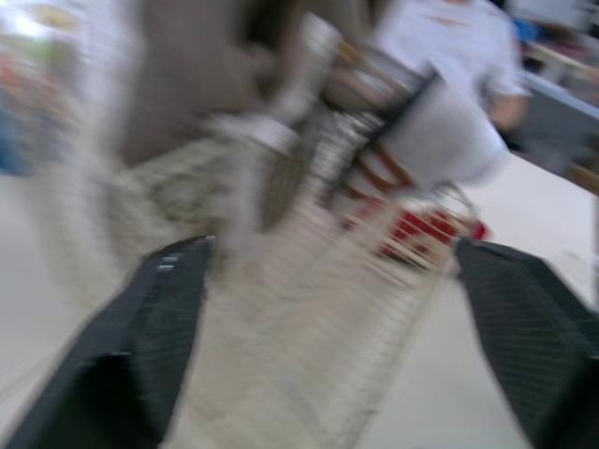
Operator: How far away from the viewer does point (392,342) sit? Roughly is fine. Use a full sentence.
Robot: The z-distance from the camera to point (392,342) is 14in.
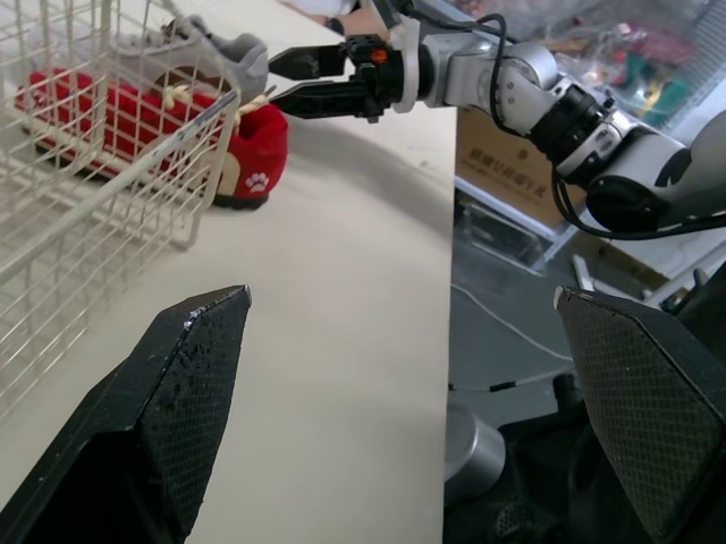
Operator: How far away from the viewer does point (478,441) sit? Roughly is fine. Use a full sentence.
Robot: The z-distance from the camera to point (478,441) is 15in.
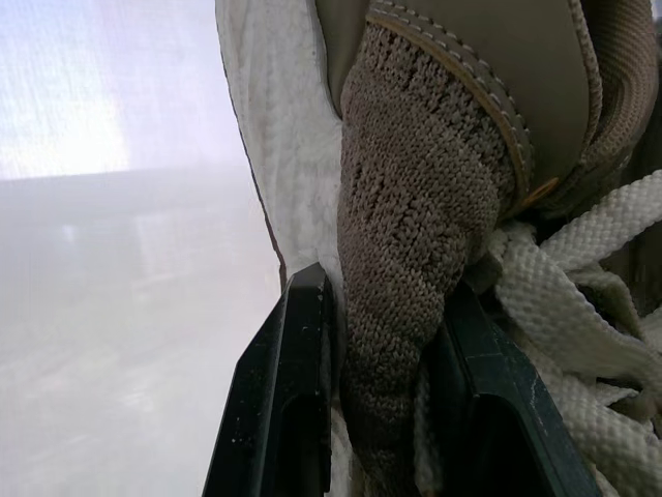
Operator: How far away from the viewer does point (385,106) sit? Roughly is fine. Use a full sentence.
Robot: The z-distance from the camera to point (385,106) is 3in.
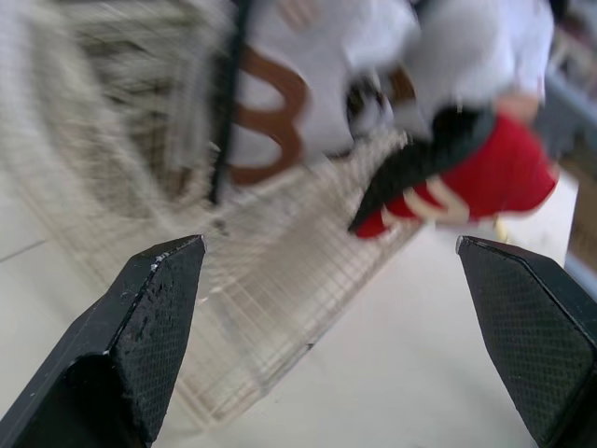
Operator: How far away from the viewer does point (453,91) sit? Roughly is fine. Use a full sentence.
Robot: The z-distance from the camera to point (453,91) is 7in.
